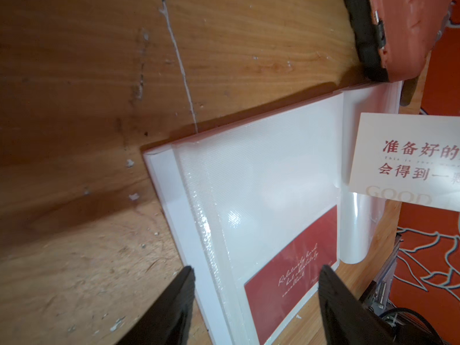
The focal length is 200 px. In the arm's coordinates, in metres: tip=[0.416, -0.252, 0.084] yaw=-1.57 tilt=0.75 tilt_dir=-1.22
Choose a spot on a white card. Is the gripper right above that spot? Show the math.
White card: pixel (418, 155)
Where the gripper would land: (205, 229)
Gap right in the image ≈ 0.208 m
Gap up in the image ≈ 0.032 m
Image right, in the arm's axes = (cos(yaw), sin(yaw)) = (cos(-1.57), sin(-1.57)) = (0.001, -1.000)
Image up, in the arm's axes = (-sin(yaw), cos(yaw)) = (1.000, 0.001)
Move = gap right × image right + gap up × image up = 0.208 × (0.001, -1.000) + 0.032 × (1.000, 0.001) = (0.032, -0.208) m
New position = tip + move = (0.416, -0.252) + (0.032, -0.208) = (0.448, -0.460) m
Length of the move = √(0.032² + (-0.208)²) = 0.210 m
Lined up (within 0.02 m)? 0.210 ≥ 0.02, so no
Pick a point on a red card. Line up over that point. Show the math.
Red card: pixel (281, 283)
Where the gripper would land: (205, 229)
Gap right in the image ≈ 0.082 m
Gap up in the image ≈ -0.092 m
Image right, in the arm's axes = (cos(yaw), sin(yaw)) = (cos(-1.57), sin(-1.57)) = (0.001, -1.000)
Image up, in the arm's axes = (-sin(yaw), cos(yaw)) = (1.000, 0.001)
Move = gap right × image right + gap up × image up = 0.082 × (0.001, -1.000) + (-0.092) × (1.000, 0.001) = (-0.092, -0.082) m
New position = tip + move = (0.416, -0.252) + (-0.092, -0.082) = (0.324, -0.334) m
Length of the move = √((-0.092)² + (-0.082)²) = 0.123 m
Lined up before moving (within 0.02 m)? 0.123 ≥ 0.02, so no
